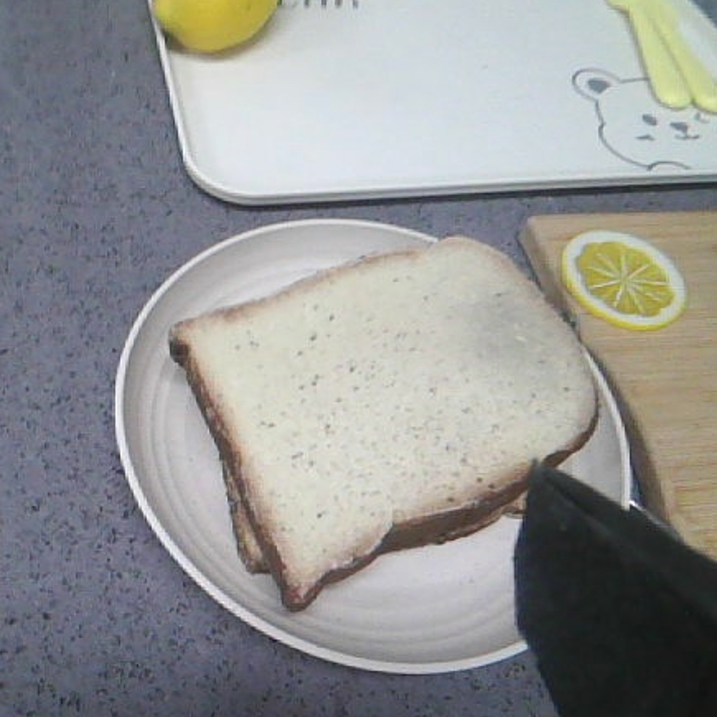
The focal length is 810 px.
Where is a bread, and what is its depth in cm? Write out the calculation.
Pixel: (384, 399)
Edge pixels: (225, 470), (579, 344)
Span in the image = sqrt((579 - 225)^2 + (470 - 344)^2) = 376 px
Physical span: about 14.1 cm
Depth = focal length * physical span / span in the image = 810 * 14.1 / 376 = 30.4 cm
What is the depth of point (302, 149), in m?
0.433
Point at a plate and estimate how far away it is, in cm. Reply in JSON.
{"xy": [427, 609], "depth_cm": 28.9}
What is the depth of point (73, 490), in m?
0.302
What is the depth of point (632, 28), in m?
0.548
